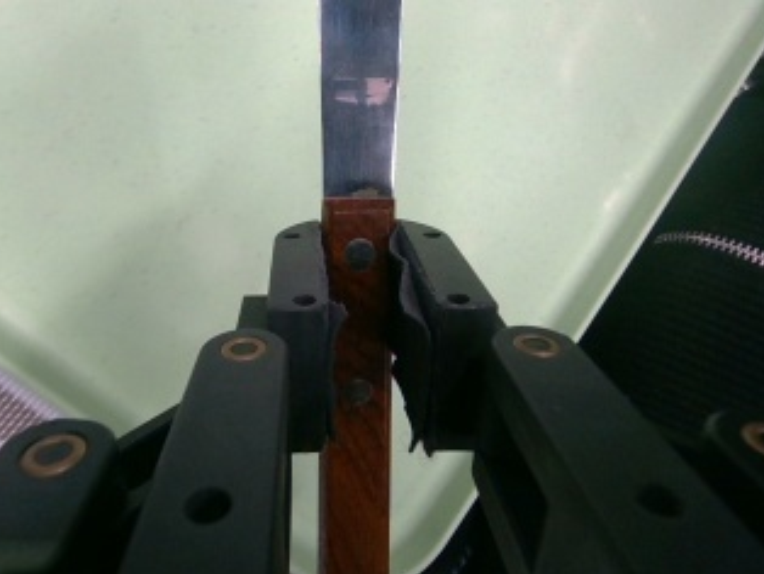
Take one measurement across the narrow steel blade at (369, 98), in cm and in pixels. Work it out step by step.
True size ~ 1.3 cm
Opposite edges: (322, 98), (395, 98)
Size in the image = 395 - 322 = 73 px
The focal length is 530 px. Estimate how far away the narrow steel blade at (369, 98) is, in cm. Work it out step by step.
Distance from the camera = focal length * true size / size in the image = 530 * 1.3 / 73 = 9.4 cm
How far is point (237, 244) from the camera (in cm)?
16.2
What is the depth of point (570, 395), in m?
0.065
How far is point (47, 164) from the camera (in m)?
0.145
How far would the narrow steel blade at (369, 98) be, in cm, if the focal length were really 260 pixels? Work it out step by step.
Distance from the camera = focal length * true size / size in the image = 260 * 1.3 / 73 = 4.6 cm
